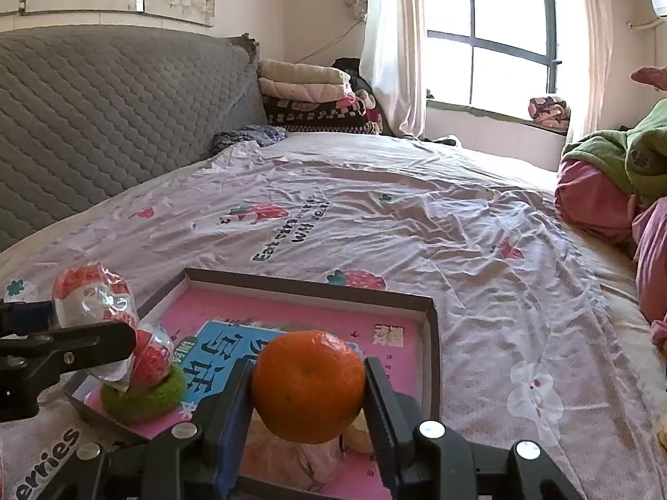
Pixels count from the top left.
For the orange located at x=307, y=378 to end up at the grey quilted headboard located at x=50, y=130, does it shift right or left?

Left.

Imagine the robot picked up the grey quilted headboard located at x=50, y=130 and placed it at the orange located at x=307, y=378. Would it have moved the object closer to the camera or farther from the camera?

Closer.

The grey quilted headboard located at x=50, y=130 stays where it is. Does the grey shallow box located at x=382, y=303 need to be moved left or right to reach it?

Left.

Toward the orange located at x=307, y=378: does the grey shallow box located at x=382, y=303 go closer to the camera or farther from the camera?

Closer.

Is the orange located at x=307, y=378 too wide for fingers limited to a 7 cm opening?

Nope.

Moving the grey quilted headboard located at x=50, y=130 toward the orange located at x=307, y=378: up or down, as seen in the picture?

Down.

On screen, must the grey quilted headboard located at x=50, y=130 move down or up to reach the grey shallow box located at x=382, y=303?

Down.

